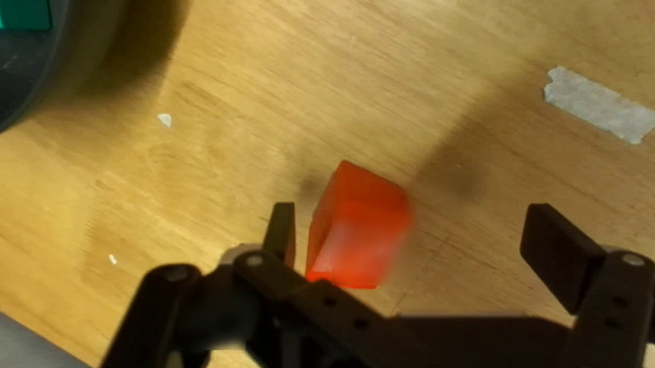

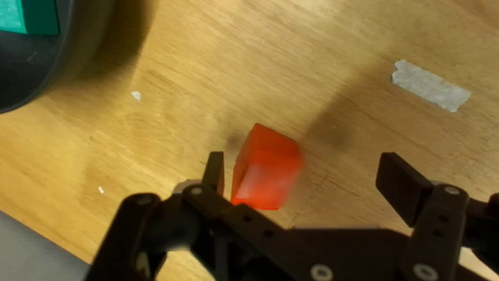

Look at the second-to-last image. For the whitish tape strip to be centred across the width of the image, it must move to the left.
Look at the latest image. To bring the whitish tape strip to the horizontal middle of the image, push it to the left.
